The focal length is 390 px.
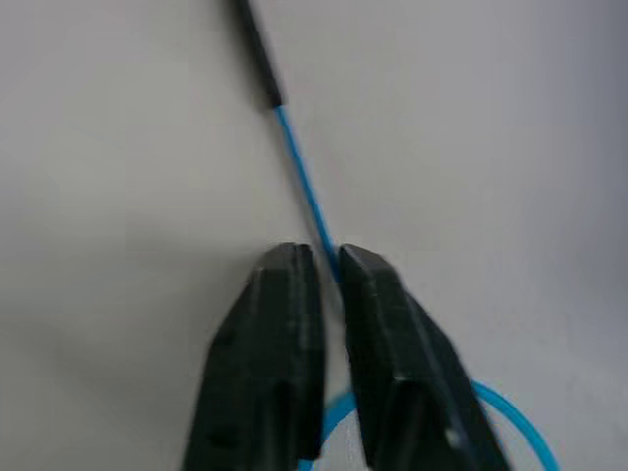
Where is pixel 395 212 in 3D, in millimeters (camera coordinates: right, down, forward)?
(23, -6, 105)

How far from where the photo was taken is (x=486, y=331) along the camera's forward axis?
10.9cm

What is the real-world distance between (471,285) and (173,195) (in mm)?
84

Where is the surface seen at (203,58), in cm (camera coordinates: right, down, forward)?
(-2.6, -4.3, 9.2)

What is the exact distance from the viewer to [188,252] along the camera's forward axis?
0.304 ft

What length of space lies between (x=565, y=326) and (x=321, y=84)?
3.89 inches

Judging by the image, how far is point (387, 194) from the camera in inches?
4.11

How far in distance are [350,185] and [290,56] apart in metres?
0.037

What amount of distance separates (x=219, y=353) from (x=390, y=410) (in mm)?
29

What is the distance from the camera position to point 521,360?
11.1 cm

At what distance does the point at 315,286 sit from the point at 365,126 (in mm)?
46

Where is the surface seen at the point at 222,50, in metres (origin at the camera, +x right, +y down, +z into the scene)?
(-0.022, -0.045, 0.092)

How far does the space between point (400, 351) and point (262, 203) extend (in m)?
0.051

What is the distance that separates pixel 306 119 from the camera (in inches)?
3.96

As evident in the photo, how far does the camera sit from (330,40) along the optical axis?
100mm

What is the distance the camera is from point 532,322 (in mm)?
111

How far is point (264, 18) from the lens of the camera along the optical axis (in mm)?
97

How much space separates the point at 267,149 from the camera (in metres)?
0.096
